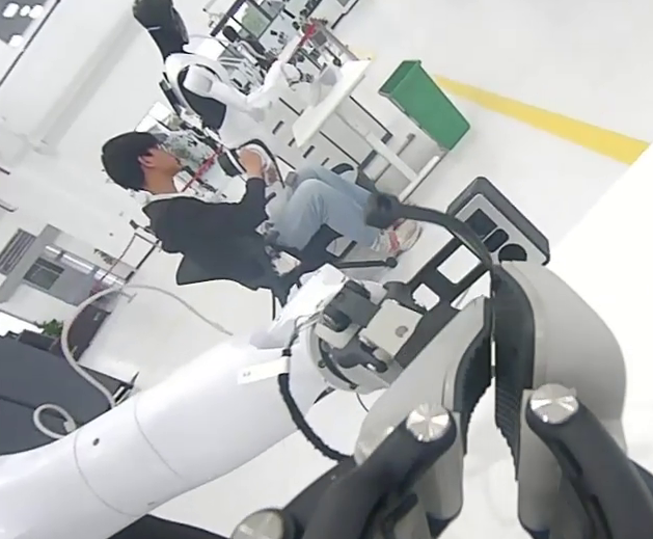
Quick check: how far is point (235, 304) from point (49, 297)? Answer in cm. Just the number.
313.3
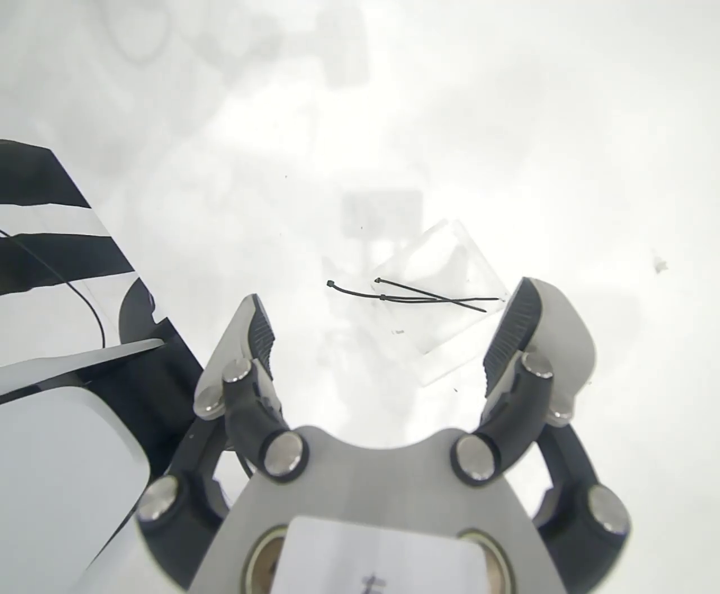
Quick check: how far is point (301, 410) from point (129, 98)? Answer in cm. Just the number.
33.4
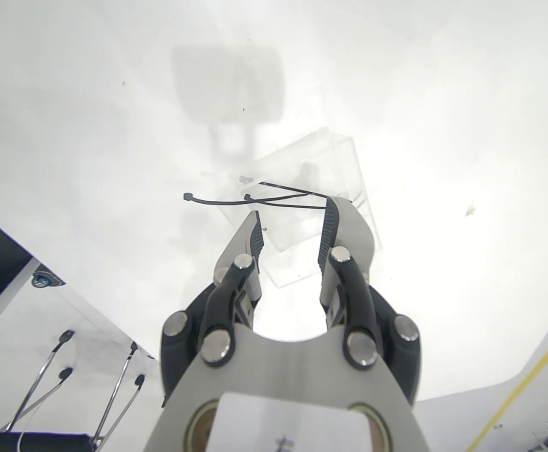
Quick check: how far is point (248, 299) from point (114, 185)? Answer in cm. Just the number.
15.2
